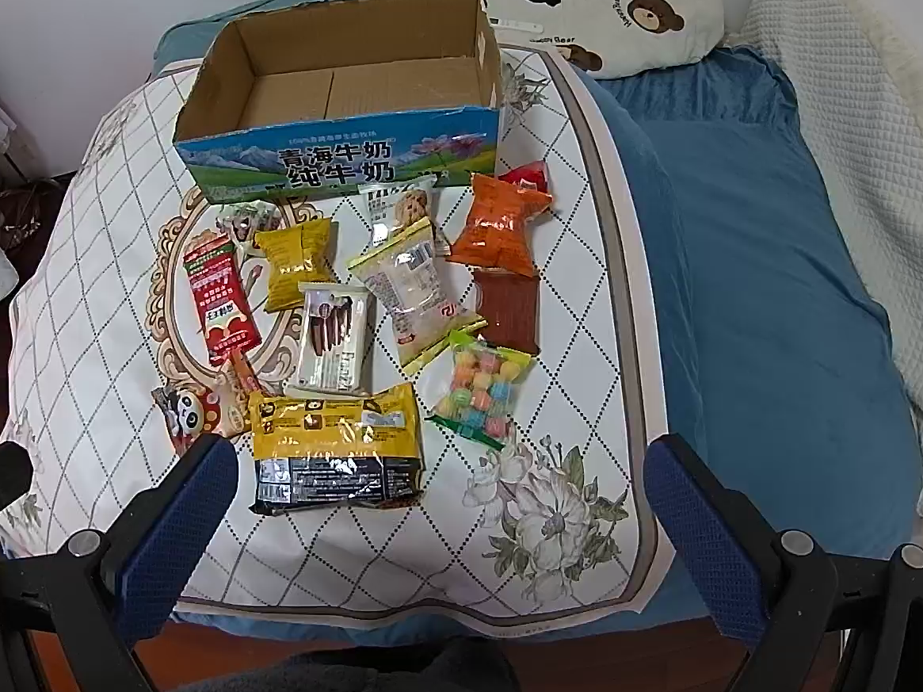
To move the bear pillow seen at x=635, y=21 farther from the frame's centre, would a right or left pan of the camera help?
left
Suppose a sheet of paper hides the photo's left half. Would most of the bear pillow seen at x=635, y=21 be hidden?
no
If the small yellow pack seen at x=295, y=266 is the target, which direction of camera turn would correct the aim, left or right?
left
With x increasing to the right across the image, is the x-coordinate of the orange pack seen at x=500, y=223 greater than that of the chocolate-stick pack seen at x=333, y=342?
yes
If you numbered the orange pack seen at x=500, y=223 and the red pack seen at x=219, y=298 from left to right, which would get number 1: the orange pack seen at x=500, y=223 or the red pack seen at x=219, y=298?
the red pack
